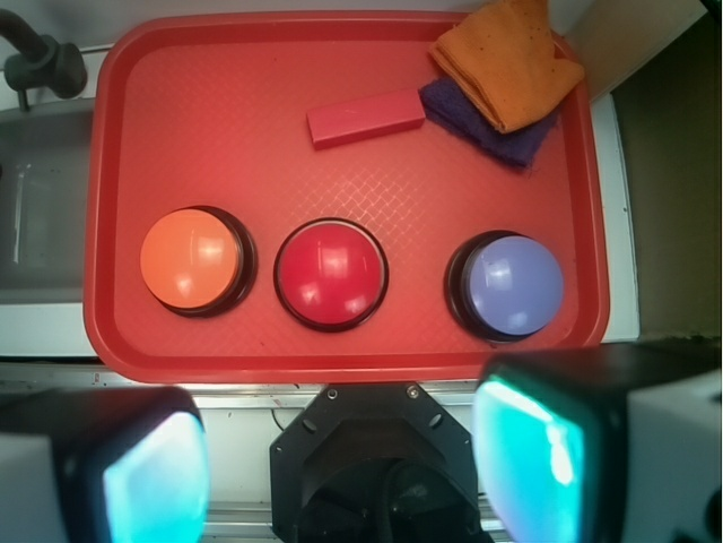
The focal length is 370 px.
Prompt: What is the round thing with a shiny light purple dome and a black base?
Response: A purple push button

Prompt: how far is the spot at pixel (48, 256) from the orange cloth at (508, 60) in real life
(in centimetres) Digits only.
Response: 41.0

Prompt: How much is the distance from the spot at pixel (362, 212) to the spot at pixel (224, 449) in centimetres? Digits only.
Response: 21.6

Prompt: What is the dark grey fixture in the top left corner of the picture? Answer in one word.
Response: Faucet

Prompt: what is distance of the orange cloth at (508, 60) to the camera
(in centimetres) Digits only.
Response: 27.8

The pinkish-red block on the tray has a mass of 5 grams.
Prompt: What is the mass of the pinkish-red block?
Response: The pinkish-red block has a mass of 5 grams.

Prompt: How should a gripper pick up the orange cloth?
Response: Pinch a raised fold gently.

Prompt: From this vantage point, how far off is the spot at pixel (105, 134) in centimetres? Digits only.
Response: 28.8

